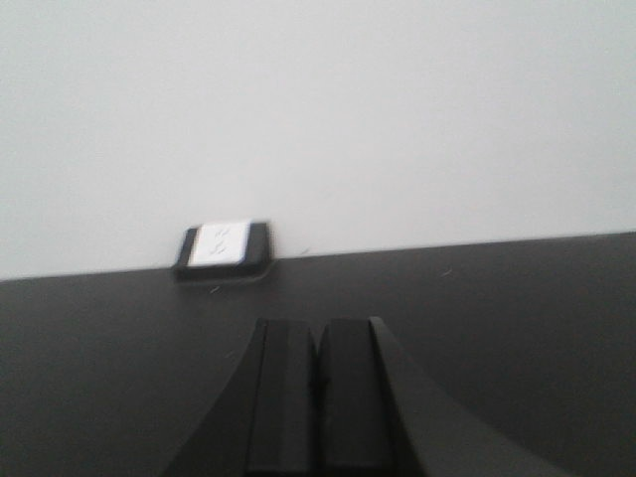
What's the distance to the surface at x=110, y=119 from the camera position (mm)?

It's 842 mm away.

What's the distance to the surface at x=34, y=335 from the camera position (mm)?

It's 681 mm away.

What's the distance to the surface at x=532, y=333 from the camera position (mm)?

It's 517 mm away.

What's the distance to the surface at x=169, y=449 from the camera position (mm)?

It's 416 mm away.

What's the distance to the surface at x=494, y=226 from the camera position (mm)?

It's 798 mm away.

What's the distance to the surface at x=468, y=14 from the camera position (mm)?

It's 706 mm away.

